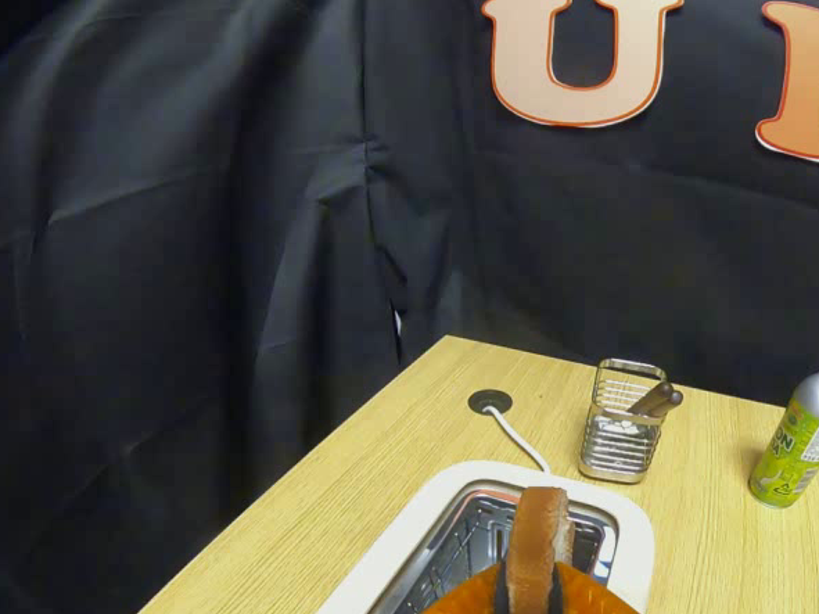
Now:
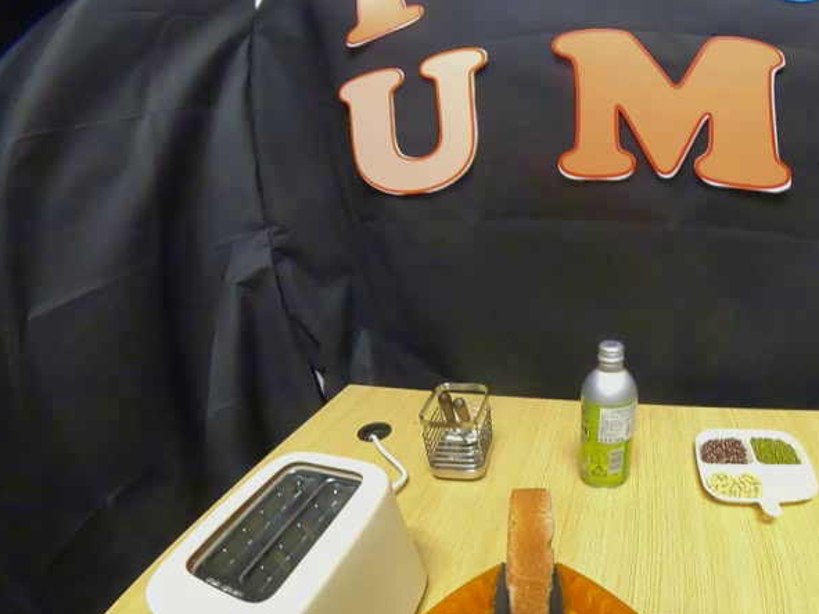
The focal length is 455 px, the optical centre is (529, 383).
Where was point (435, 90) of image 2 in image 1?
[614, 21]
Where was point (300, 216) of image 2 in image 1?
[404, 135]
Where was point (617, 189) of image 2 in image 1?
[811, 172]
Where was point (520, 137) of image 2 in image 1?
[709, 92]
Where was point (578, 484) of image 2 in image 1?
[749, 499]
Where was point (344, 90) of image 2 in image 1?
[489, 5]
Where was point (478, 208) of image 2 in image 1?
[644, 157]
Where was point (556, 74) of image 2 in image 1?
[763, 36]
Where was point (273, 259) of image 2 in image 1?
[366, 178]
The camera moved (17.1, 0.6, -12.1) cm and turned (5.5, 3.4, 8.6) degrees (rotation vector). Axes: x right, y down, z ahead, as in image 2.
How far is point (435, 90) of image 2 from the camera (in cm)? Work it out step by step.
Same point in image 1: (614, 21)
Lens distortion: too large to triangulate
Estimated depth ≈ 63.0 cm
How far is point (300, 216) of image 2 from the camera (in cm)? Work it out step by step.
Same point in image 1: (404, 135)
Lens distortion: too large to triangulate
Estimated depth ≈ 85.5 cm
